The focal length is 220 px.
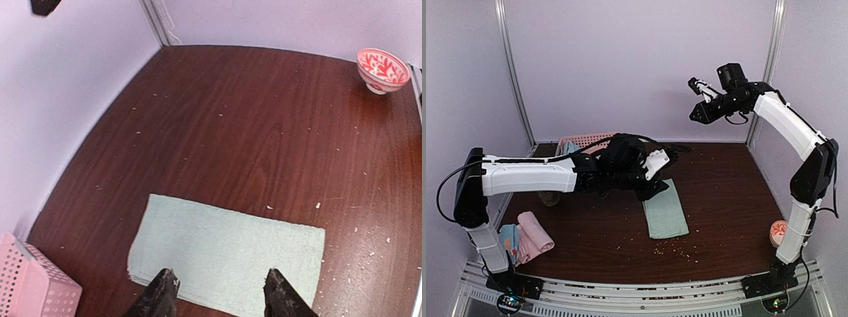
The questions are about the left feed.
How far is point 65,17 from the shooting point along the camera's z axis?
35.3 cm

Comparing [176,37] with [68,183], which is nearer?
[68,183]

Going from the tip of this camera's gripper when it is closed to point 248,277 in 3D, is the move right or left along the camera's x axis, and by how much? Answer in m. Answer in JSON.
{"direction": "right", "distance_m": 0.038}

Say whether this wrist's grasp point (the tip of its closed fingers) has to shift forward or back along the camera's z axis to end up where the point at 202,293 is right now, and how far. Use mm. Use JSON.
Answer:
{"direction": "forward", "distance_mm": 159}

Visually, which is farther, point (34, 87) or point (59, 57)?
point (59, 57)

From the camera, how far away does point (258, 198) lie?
30.7cm

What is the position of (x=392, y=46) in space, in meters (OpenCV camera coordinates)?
(0.420, -0.283, 0.361)

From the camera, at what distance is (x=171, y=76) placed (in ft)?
1.69

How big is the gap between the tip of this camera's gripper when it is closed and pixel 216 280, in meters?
0.19

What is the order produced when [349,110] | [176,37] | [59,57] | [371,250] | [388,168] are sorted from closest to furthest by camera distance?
[371,250], [388,168], [349,110], [59,57], [176,37]

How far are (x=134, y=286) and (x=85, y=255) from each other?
4.65 inches

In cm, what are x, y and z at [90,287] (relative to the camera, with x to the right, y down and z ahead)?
(-21.0, 20.2, 28.8)

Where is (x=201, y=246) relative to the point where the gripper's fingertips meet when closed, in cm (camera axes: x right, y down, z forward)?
(-2.1, 5.6, 19.2)

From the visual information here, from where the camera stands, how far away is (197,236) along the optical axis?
0.29 m

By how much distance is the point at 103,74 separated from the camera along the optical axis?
1.673ft

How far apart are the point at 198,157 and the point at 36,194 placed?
16.26 inches

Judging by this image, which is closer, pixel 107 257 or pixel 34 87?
pixel 107 257

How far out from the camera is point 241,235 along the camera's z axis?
27.6 cm

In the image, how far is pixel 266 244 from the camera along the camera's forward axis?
0.26 metres

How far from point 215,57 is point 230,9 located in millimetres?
142

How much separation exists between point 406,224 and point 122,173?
1.568ft

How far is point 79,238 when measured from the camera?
341 millimetres

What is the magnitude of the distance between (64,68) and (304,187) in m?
0.56

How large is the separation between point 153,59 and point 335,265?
657mm

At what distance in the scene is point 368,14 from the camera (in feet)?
1.10

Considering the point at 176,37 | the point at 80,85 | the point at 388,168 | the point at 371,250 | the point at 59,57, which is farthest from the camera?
the point at 176,37

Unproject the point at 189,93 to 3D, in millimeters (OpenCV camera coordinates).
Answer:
(-60, -153, 459)
